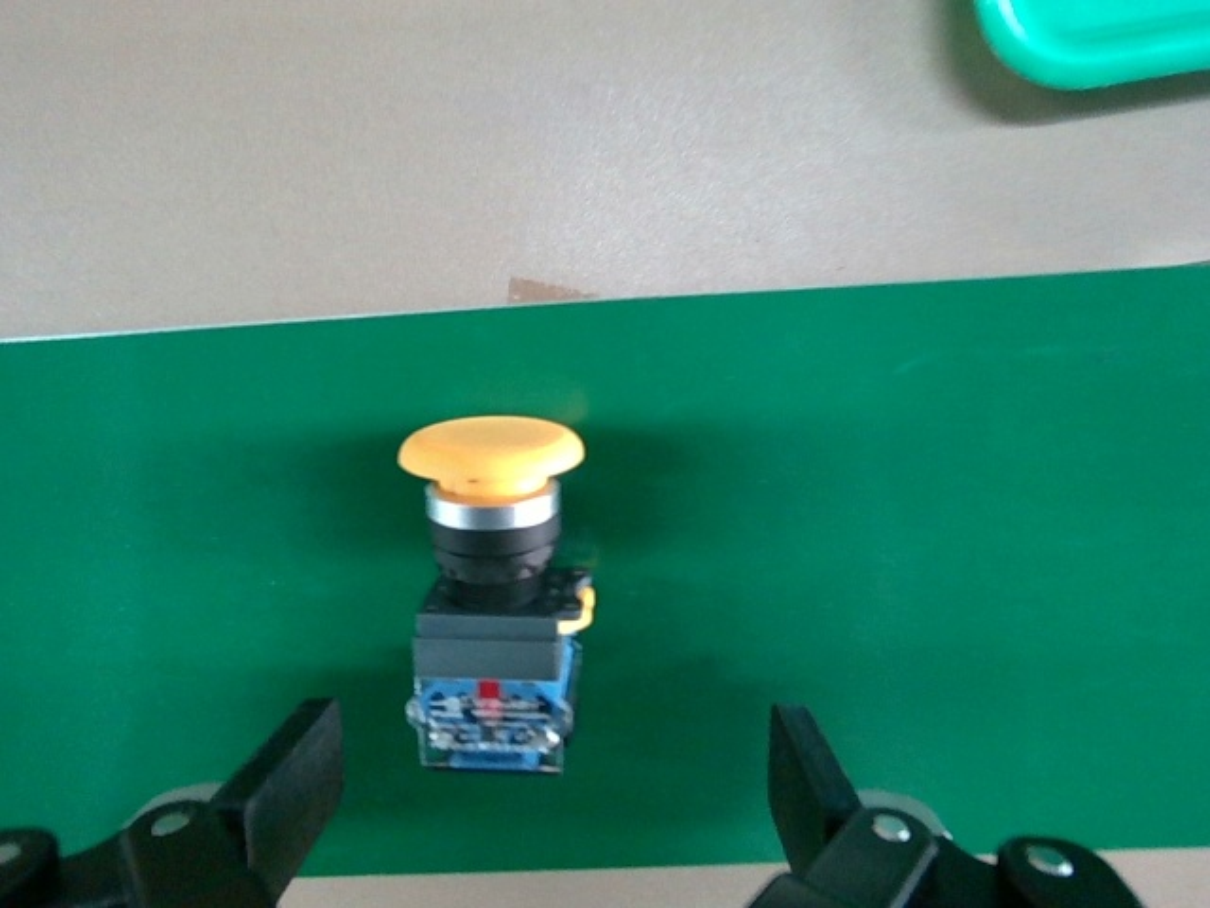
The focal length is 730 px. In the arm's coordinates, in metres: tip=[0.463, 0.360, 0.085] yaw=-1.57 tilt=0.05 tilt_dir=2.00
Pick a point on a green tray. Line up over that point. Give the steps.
Green tray: pixel (1061, 42)
Spot straight below the gripper: (561, 723)
Gap right in the picture ≈ 0.137 m
Gap up in the picture ≈ 0.168 m
Picture right, in the arm's axes = (cos(yaw), sin(yaw)) = (cos(-1.57), sin(-1.57)) = (0.001, -1.000)
Picture up, in the arm's axes = (-sin(yaw), cos(yaw)) = (1.000, 0.001)
Move = gap right · picture right + gap up · picture up = 0.137 · (0.001, -1.000) + 0.168 · (1.000, 0.001) = (0.168, -0.137) m
Target = tip + move = (0.463, 0.360) + (0.168, -0.137) = (0.631, 0.223) m
Length of the move = √(0.168² + (-0.137)²) = 0.217 m
Lined up already (within 0.02 m)? 0.217 ≥ 0.02, so no
